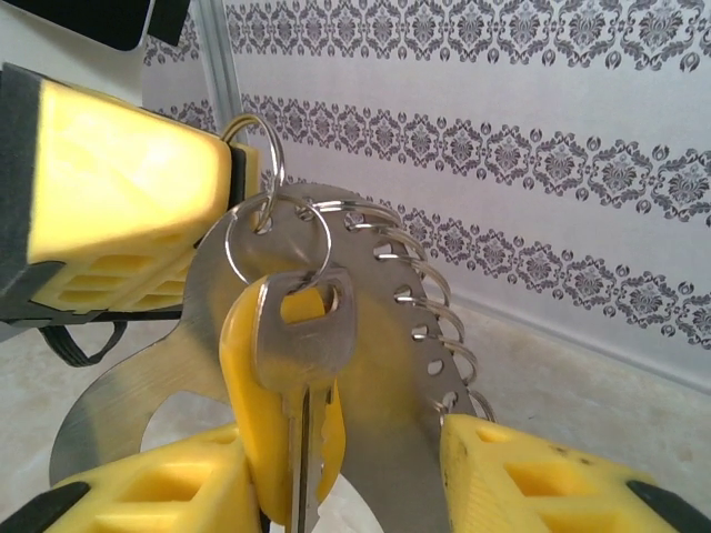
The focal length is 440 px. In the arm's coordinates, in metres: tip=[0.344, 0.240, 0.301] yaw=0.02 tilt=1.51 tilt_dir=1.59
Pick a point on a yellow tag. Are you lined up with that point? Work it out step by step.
Yellow tag: at (262, 424)
Spot straight below the gripper: (358, 436)
Offset right in the image: about -0.015 m
Offset up in the image: about -0.015 m, after correcting for the viewing angle (in raw pixels, the point is above the landing spot)
Image right, in the arm's axes = (cos(yaw), sin(yaw)) = (cos(0.02), sin(0.02)) = (1.000, 0.020)
Image up, in the arm's axes = (-sin(yaw), cos(yaw)) = (-0.020, 1.000)
Move = offset right * image right + offset up * image up = -0.015 * (1.000, 0.020) + (-0.015) * (-0.020, 1.000) = (-0.015, -0.015) m
Goal = tip + move = (0.344, 0.240) + (-0.015, -0.015) = (0.329, 0.225) m
Length of the move = sqrt((-0.015)^2 + (-0.015)^2) = 0.021 m
Lined up (within 0.02 m)? 0.021 >= 0.02, so no
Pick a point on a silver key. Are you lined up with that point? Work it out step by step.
Silver key: at (300, 358)
Spot straight below the gripper: (358, 436)
Offset right in the image: about -0.009 m
Offset up in the image: about -0.006 m, after correcting for the viewing angle (in raw pixels, the point is above the landing spot)
Image right, in the arm's axes = (cos(yaw), sin(yaw)) = (cos(0.02), sin(0.02)) = (1.000, 0.020)
Image up, in the arm's axes = (-sin(yaw), cos(yaw)) = (-0.020, 1.000)
Move = offset right * image right + offset up * image up = -0.009 * (1.000, 0.020) + (-0.006) * (-0.020, 1.000) = (-0.009, -0.006) m
Goal = tip + move = (0.344, 0.240) + (-0.009, -0.006) = (0.335, 0.234) m
Length of the move = sqrt((-0.009)^2 + (-0.006)^2) = 0.011 m
Lined up (within 0.02 m)? 0.011 < 0.02, so yes
